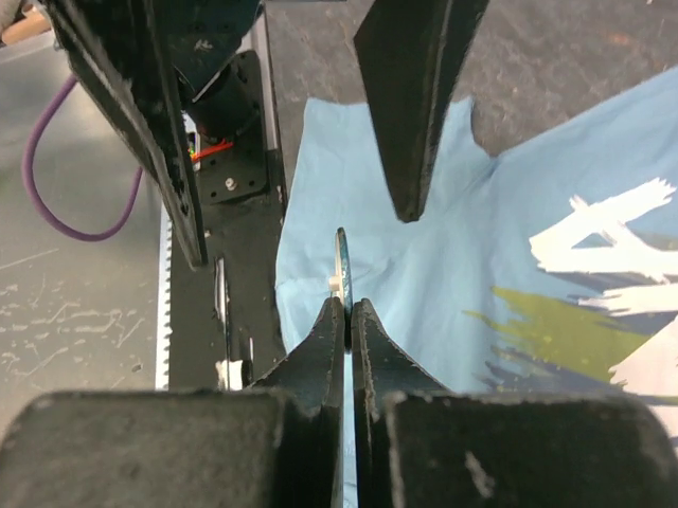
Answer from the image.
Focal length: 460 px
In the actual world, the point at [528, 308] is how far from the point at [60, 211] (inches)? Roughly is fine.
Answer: Around 19 inches.
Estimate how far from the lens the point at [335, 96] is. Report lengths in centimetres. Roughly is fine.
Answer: Around 47 centimetres.
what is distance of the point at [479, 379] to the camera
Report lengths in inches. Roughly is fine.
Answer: Around 13 inches.
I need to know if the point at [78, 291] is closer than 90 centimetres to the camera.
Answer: Yes.
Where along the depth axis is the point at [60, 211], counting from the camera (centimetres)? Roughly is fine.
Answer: Around 51 centimetres.
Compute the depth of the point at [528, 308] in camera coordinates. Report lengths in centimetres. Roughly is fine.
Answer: Around 33 centimetres.
